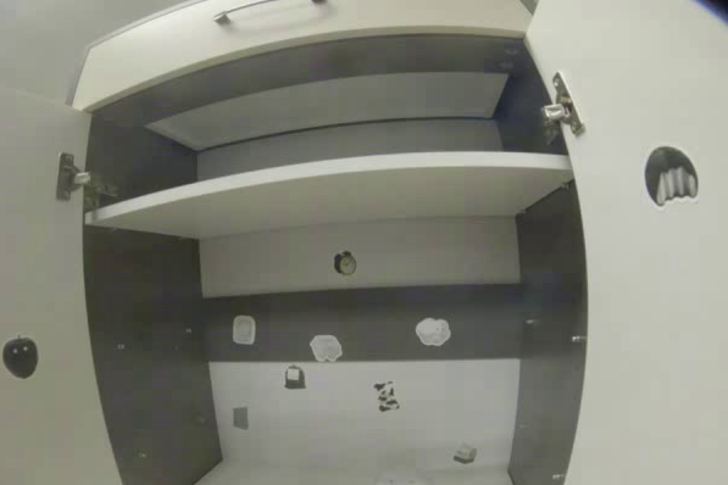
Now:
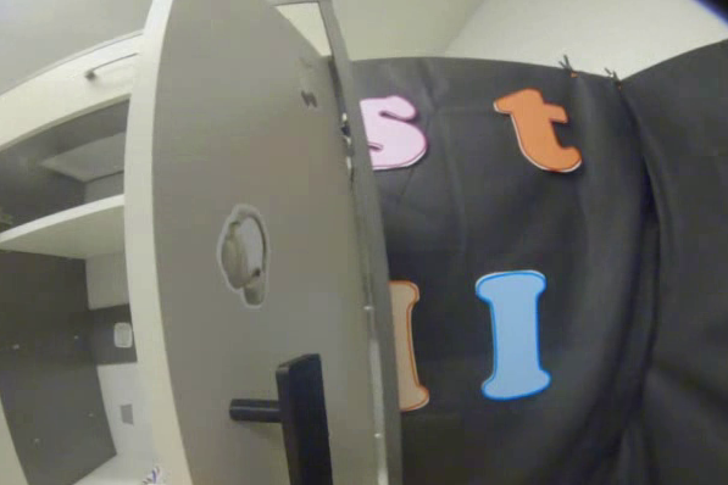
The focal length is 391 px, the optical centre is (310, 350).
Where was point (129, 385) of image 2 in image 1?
[246, 385]
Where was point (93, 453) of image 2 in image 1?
[199, 463]
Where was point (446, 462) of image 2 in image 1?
hidden
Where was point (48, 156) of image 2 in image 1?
[156, 118]
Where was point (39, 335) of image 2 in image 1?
[148, 330]
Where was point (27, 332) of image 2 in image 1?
[134, 326]
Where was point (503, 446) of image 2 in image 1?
hidden
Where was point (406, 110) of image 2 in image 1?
hidden
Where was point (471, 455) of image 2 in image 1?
hidden
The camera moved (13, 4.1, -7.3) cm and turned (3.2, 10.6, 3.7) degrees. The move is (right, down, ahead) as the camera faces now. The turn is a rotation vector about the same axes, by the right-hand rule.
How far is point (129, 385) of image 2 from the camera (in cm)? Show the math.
Same point in image 1: (246, 385)
Lens distortion: too large to triangulate
Depth by eye ≈ 70.6 cm
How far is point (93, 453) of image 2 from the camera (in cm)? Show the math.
Same point in image 1: (199, 463)
Lens distortion: too large to triangulate
Depth by eye ≈ 64.9 cm
